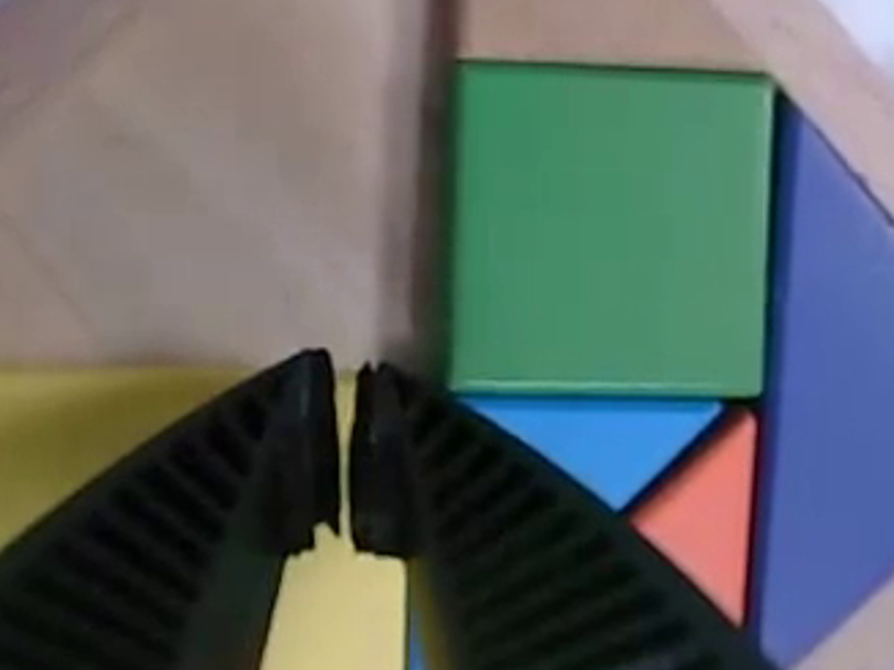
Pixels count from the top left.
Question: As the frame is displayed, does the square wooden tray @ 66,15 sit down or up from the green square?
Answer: up

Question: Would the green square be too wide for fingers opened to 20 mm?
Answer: yes

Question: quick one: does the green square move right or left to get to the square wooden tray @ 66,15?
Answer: left

